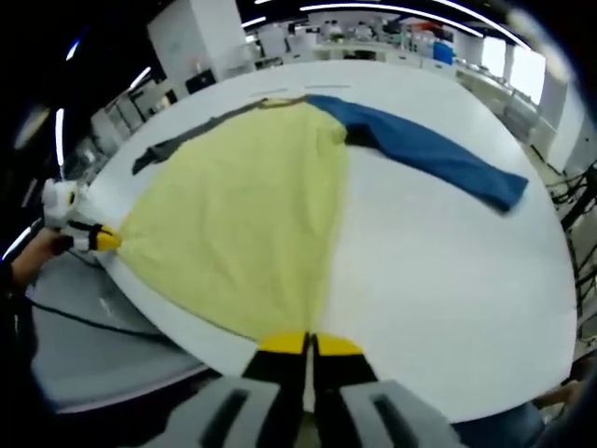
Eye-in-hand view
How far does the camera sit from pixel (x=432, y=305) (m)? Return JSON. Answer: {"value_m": 0.121}
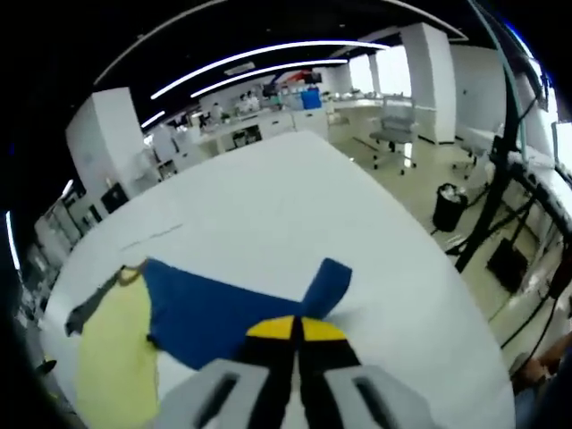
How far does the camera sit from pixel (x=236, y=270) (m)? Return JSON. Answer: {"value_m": 0.263}
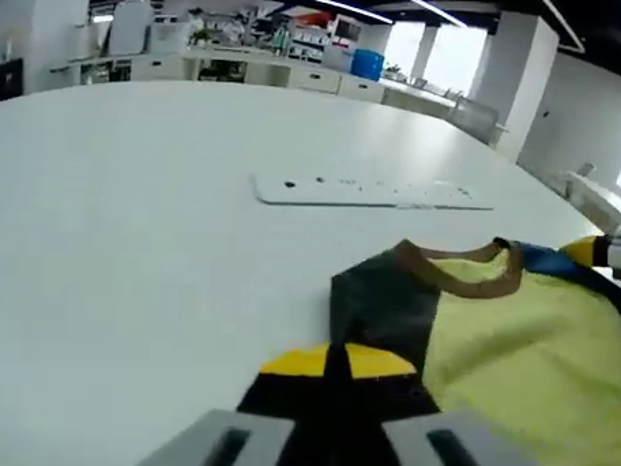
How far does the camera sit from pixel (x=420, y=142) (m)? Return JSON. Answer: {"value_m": 0.506}
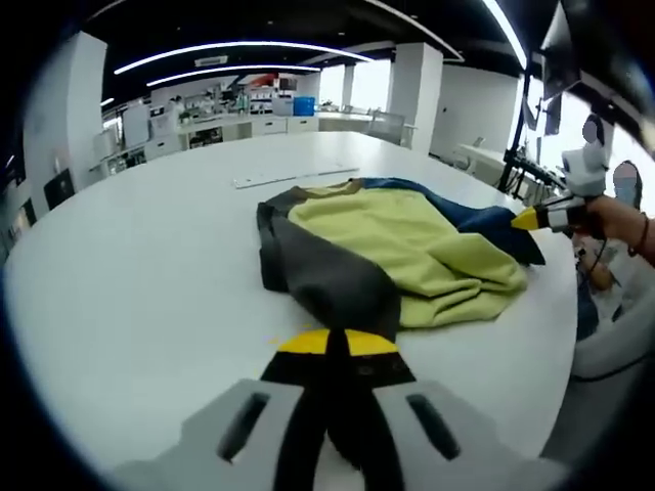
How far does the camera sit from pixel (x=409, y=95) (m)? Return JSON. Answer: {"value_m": 3.143}
